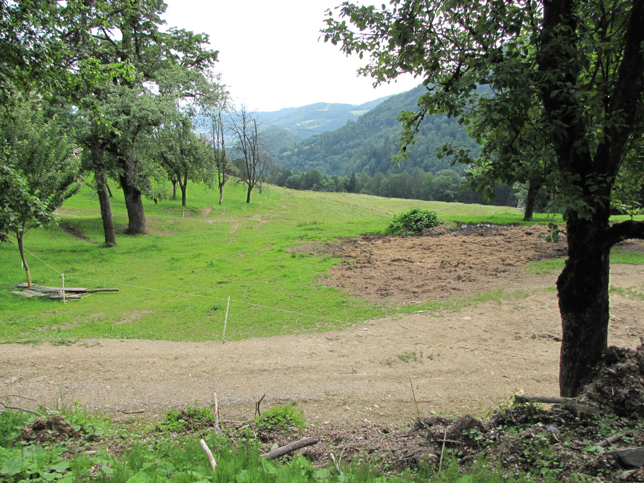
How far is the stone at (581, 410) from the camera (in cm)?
448.0
